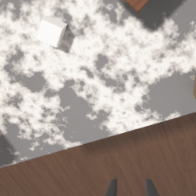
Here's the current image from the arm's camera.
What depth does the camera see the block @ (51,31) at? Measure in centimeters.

approx. 30.8cm

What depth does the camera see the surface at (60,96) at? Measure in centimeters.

approx. 38.5cm

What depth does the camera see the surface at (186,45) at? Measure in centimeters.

approx. 32.3cm

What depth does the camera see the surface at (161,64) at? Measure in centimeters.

approx. 34.1cm

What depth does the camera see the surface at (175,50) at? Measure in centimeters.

approx. 32.8cm

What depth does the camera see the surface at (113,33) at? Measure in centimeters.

approx. 32.7cm

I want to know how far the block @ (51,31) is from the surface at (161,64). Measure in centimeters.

approx. 15.2cm

